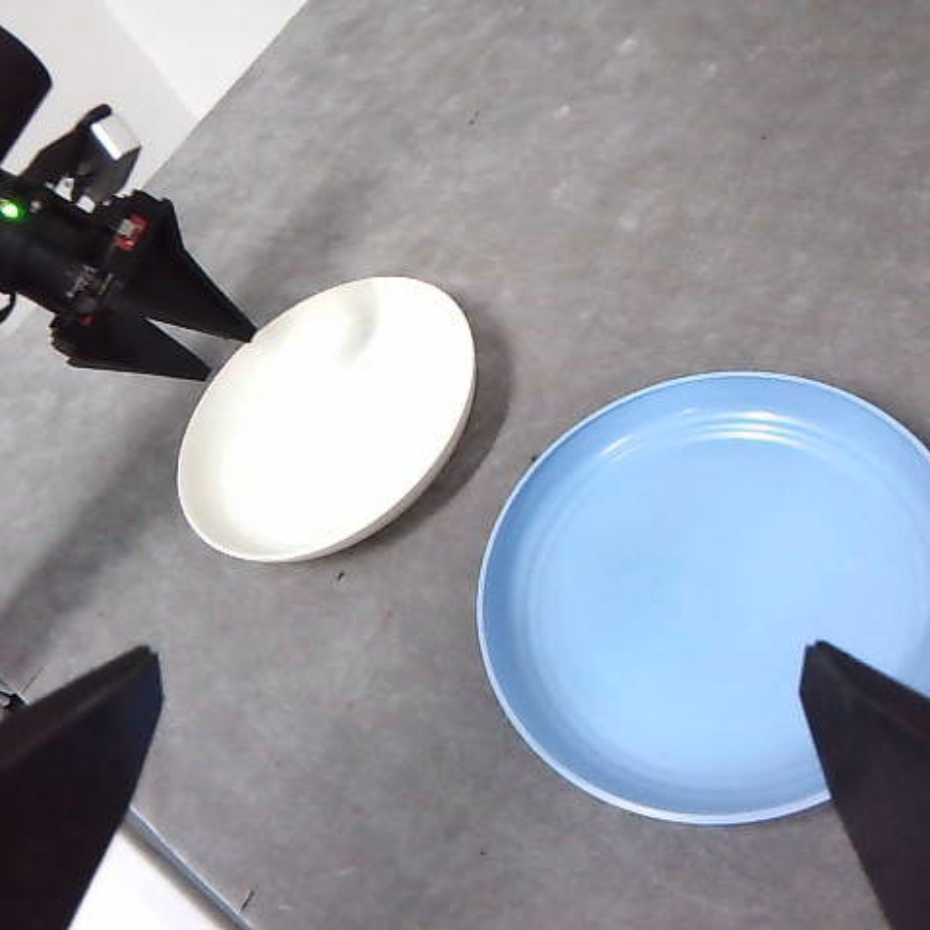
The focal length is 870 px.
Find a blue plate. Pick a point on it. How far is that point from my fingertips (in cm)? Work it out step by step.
Where the fingertips would meet: pixel (487, 672), depth ≈ 12.3 cm
Blue plate: pixel (727, 580), depth ≈ 37.1 cm
Forward = object depth - fingertip depth = 37.1 - 12.3 = 24.8 cm
Right of the fingertips ≈ 10.4 cm
Down from the fingertips ≈ 2.0 cm
Straight-line distance = √(forward² + right² + down²) = √(24.8² + 10.4² + 2.0²) = 27.0 cm
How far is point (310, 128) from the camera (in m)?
0.75
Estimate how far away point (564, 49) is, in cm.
65.4
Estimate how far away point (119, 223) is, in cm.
46.0
